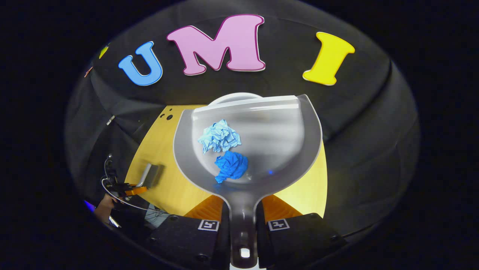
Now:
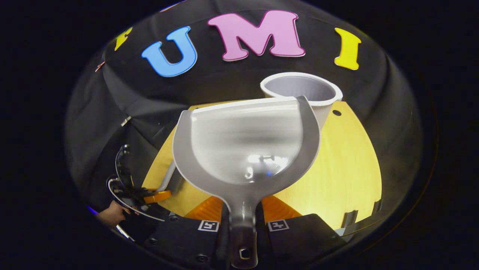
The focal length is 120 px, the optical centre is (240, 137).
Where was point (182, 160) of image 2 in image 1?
moved
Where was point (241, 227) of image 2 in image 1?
on the gripper
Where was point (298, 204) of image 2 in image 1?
hidden
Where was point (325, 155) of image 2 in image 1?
hidden
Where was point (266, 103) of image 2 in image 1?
moved
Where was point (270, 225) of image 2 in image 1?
on the gripper
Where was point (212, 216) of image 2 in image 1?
on the gripper
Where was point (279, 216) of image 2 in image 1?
on the gripper
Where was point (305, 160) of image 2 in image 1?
on the gripper
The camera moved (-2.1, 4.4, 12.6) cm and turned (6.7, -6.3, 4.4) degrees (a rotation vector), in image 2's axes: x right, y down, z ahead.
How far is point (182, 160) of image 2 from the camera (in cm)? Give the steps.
Same point in image 1: it moved, so can't triangulate
Depth ≈ 14.1 cm
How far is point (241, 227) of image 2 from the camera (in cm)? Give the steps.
Same point in image 1: it moves with the camera, so can't triangulate
Depth ≈ 7.6 cm
